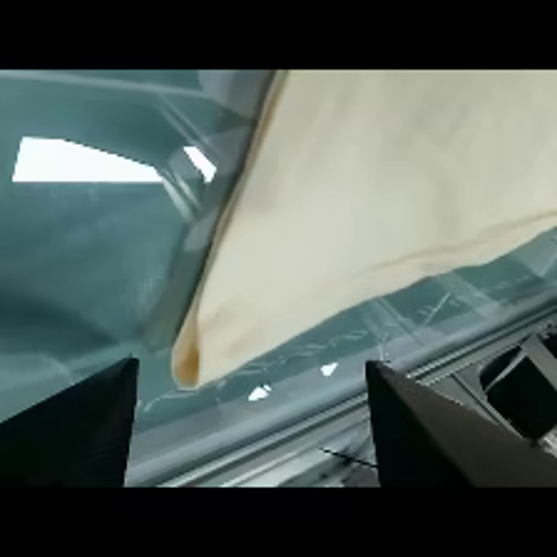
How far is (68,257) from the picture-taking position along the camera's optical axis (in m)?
0.15

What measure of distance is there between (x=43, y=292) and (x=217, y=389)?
0.12 metres

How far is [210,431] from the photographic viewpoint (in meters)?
0.29

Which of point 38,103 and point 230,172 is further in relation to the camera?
point 230,172

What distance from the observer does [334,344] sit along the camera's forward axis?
304 millimetres

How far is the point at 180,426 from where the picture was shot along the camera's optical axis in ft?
0.86

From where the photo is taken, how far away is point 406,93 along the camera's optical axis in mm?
184

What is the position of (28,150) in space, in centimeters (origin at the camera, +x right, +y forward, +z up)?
(-4.7, 12.1, 2.8)

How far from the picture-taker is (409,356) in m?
0.41

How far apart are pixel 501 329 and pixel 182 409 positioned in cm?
36.3

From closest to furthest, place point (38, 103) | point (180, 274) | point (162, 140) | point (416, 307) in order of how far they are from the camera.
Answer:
1. point (38, 103)
2. point (162, 140)
3. point (180, 274)
4. point (416, 307)

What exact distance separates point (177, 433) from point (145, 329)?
3.52 inches

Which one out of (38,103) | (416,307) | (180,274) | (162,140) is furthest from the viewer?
(416,307)

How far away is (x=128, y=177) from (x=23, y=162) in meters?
0.03

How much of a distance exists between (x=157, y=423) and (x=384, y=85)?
0.514 feet

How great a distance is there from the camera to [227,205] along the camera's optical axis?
17.3 cm

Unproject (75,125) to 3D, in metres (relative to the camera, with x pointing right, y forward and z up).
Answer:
(-0.038, 0.124, 0.034)

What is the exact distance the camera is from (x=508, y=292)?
0.45 meters

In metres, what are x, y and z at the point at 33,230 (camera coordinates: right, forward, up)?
(-0.052, 0.136, 0.013)

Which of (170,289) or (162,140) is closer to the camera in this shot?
(162,140)

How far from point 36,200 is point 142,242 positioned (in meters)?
0.04

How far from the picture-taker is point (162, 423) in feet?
0.82

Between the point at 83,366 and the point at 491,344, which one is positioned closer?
the point at 83,366
